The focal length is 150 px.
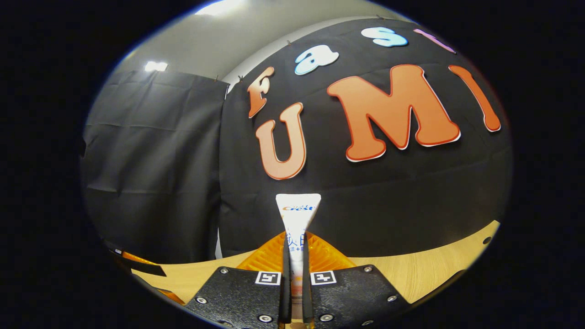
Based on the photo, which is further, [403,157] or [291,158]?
[291,158]

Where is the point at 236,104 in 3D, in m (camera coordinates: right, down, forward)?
(-0.409, -0.506, 0.882)

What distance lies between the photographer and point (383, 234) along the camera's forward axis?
357 millimetres

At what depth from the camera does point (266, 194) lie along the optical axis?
689mm

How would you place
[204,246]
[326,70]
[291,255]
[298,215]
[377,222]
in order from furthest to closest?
[204,246], [326,70], [377,222], [298,215], [291,255]

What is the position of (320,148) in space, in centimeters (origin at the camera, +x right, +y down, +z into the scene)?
(9.0, -7.7, 49.2)

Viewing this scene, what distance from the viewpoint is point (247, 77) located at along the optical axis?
0.883 meters

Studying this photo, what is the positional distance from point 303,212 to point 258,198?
2.029 feet

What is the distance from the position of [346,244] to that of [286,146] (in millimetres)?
493

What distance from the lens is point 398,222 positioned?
327 mm

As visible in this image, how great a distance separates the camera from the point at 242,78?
934mm

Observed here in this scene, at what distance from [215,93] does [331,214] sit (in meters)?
1.231

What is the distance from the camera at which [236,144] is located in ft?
2.676

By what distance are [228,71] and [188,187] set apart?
1.519 metres

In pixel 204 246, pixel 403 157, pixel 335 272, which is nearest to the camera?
pixel 335 272

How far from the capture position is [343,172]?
1.452 feet

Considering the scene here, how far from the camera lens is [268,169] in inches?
26.66

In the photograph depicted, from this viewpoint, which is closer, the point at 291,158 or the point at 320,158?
the point at 320,158

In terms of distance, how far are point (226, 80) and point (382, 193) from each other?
1641 millimetres

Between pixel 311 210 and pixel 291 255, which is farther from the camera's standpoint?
pixel 311 210

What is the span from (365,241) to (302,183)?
335 mm

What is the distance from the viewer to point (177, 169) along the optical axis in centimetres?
63.5

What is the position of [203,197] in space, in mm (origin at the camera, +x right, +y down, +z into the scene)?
(-519, 189, 710)
